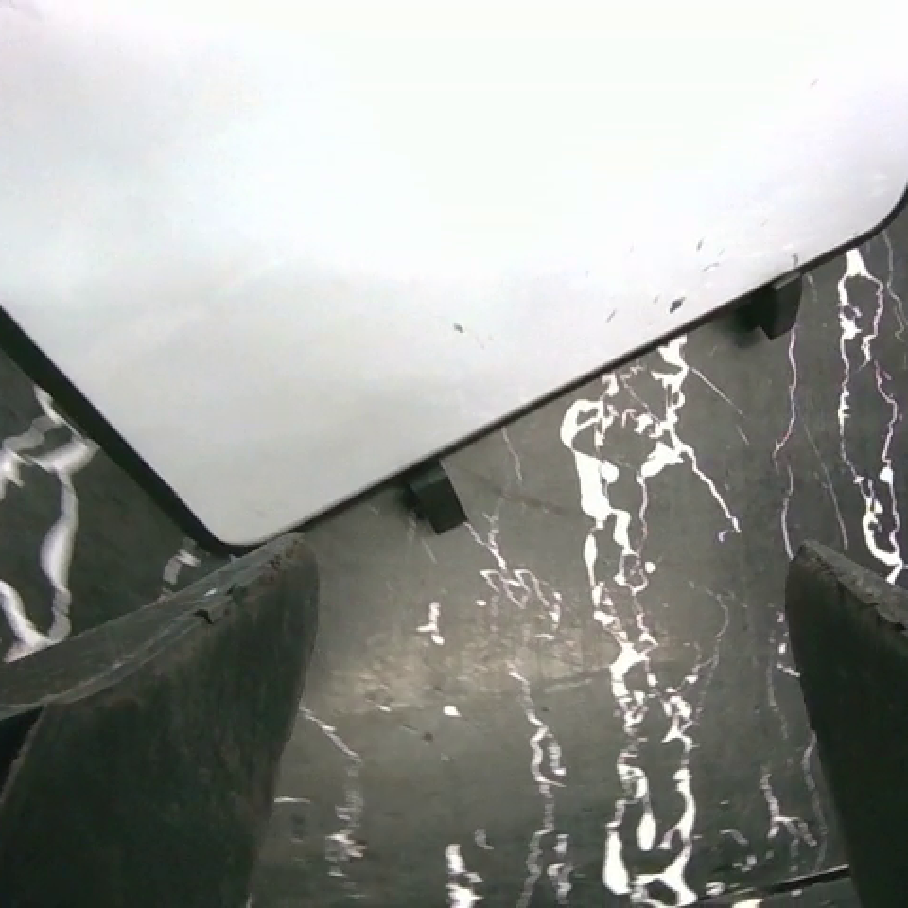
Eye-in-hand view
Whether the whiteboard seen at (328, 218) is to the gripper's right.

No.

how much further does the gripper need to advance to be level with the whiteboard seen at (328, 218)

8 cm.

